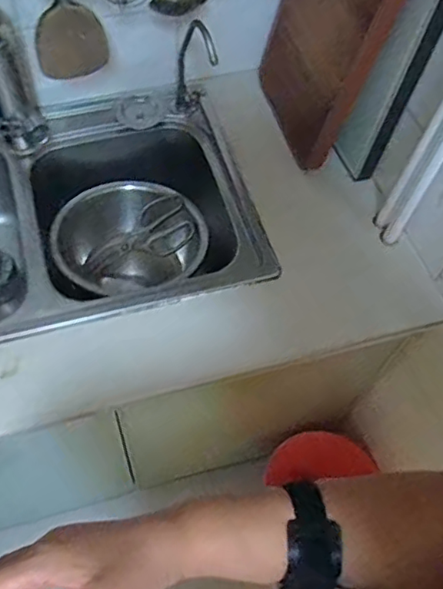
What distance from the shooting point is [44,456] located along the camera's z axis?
1418 mm

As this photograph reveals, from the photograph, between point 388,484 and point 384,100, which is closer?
point 388,484

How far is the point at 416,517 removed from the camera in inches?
15.45

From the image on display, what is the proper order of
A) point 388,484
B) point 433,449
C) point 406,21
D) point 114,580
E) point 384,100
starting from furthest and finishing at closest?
point 433,449 > point 384,100 > point 406,21 > point 388,484 > point 114,580

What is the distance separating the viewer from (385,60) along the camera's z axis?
0.773 meters

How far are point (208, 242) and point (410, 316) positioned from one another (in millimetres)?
328

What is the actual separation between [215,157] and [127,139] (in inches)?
6.25

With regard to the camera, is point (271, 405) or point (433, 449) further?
point (271, 405)

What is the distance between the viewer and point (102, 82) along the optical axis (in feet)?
2.995

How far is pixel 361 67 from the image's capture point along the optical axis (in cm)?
80.4

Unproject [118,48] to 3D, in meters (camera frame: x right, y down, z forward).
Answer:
(-0.162, -0.387, 0.882)

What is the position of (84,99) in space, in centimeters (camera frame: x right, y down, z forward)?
(-22.6, -32.2, 92.5)

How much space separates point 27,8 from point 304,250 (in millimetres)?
548

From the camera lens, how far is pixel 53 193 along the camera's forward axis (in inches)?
38.67

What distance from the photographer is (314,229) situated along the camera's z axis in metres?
0.907

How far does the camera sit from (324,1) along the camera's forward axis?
2.602 ft

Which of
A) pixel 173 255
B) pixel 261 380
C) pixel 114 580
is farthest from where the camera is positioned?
pixel 261 380

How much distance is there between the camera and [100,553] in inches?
14.10

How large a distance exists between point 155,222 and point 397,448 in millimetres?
544

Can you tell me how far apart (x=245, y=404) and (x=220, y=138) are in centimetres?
61.2

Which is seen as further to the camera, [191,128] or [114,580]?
[191,128]

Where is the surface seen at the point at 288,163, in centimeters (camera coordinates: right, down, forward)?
(10.2, -20.4, 89.5)

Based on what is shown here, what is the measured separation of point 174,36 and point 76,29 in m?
0.200
